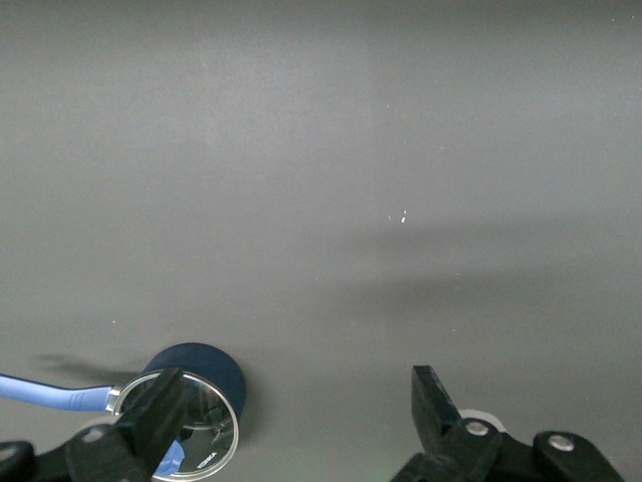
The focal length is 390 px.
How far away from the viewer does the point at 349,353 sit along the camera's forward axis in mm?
578

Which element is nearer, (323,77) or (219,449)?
(323,77)

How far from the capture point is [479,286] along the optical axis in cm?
54.9

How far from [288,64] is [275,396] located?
472 millimetres

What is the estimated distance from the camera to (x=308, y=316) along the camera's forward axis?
0.565 m

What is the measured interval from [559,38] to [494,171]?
17.1cm

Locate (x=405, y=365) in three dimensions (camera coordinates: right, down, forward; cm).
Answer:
(12.2, 17.9, 58.0)

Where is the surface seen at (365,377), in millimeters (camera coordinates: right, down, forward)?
(63, 199, 587)

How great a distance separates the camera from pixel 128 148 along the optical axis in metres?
0.511

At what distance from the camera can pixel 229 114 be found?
49.8cm

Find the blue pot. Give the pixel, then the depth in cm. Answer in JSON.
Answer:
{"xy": [201, 387], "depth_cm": 52.7}

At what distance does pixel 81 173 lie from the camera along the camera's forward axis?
520mm

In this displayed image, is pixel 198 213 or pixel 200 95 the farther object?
pixel 198 213

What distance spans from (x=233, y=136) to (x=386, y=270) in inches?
10.81

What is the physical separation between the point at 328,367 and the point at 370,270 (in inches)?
6.42

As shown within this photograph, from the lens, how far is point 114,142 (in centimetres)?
50.9

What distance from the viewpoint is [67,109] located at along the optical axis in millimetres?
500

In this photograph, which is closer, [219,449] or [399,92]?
[399,92]
